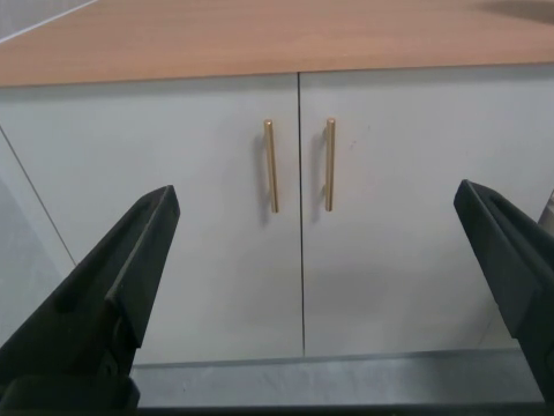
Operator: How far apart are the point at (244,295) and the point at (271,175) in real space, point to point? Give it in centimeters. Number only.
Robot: 30.4
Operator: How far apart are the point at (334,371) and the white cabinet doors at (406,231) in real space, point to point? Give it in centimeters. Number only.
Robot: 48.4
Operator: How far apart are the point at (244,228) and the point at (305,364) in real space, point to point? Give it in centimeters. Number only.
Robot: 50.8
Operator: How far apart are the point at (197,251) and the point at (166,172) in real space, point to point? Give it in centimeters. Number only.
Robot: 16.2
